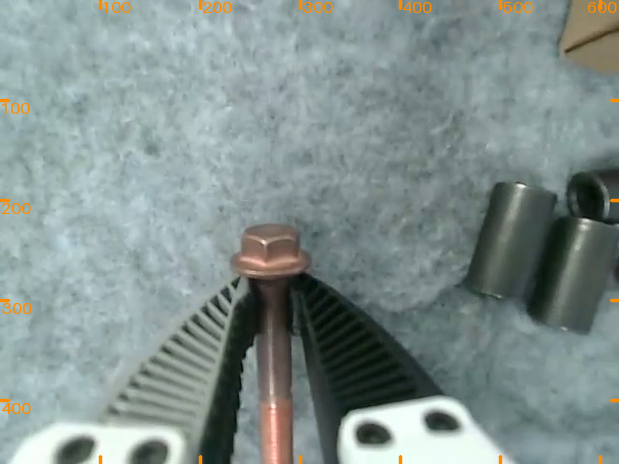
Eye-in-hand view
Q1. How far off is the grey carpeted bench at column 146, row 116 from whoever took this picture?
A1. Roughly 0.135 meters.

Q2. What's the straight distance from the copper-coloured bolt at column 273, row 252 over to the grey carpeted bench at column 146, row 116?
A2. Roughly 0.064 meters.

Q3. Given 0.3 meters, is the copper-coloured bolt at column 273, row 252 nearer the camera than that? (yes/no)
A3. Yes.

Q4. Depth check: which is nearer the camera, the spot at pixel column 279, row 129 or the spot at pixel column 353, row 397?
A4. The spot at pixel column 353, row 397.

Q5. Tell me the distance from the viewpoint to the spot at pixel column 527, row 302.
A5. Roughly 0.140 meters.

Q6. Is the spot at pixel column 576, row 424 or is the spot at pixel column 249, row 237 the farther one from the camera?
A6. The spot at pixel column 576, row 424.

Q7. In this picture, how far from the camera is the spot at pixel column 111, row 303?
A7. Roughly 0.137 meters.

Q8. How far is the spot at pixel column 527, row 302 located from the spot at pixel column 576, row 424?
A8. Roughly 0.045 meters.

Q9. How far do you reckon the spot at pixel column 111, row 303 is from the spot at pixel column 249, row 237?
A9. Roughly 0.058 meters.

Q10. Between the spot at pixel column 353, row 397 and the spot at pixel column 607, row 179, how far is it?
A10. Roughly 0.102 meters.

